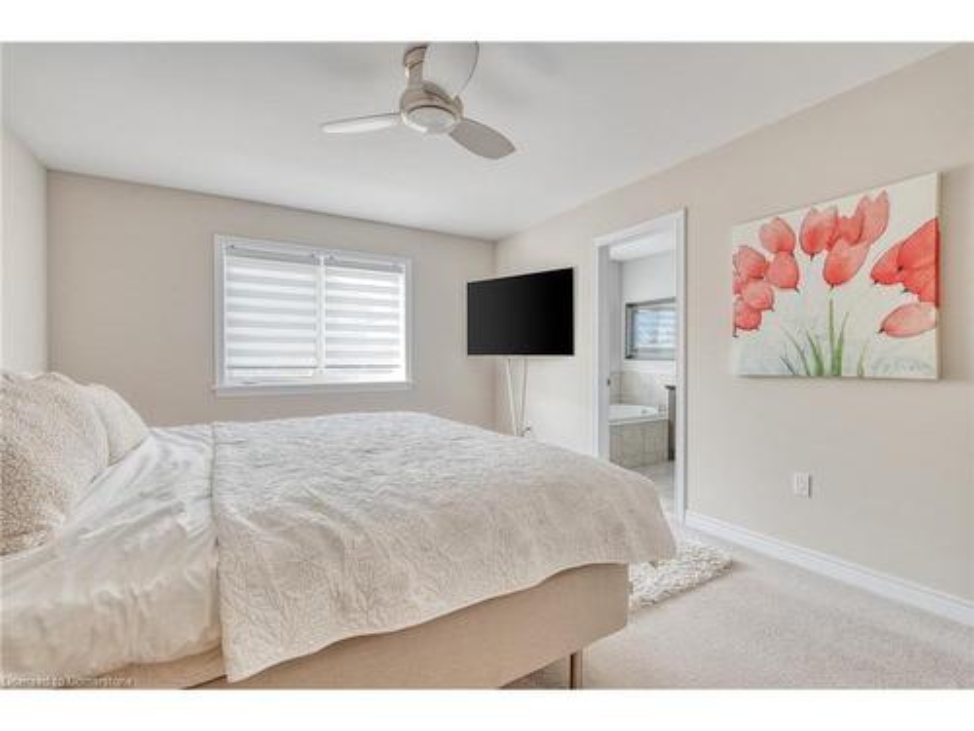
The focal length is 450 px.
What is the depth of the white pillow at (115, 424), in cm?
175.6
